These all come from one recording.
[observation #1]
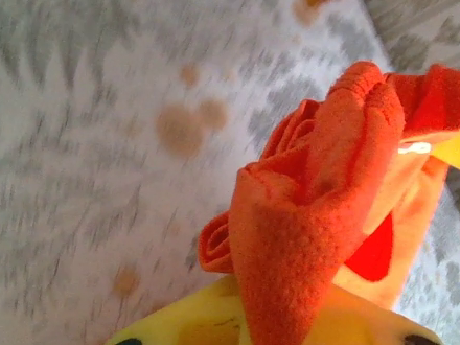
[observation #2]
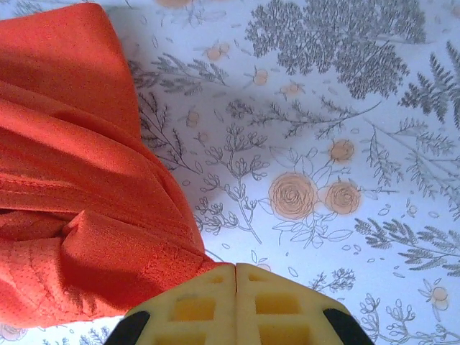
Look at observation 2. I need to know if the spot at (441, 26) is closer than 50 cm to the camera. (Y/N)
Y
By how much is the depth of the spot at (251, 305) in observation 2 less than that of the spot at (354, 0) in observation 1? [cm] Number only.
57.6
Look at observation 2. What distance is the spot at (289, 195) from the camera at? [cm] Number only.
23.2
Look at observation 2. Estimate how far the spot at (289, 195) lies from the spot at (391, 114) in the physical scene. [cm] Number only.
11.0
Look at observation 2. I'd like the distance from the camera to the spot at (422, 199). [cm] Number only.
22.6
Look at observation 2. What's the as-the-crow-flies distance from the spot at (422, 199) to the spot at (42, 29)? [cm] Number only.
33.3
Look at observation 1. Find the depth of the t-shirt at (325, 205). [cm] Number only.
6.8
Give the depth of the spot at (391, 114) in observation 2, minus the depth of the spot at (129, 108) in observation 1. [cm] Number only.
-6.5
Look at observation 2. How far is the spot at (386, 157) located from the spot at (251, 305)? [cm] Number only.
21.1
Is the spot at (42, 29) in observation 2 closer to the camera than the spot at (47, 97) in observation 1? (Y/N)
Y
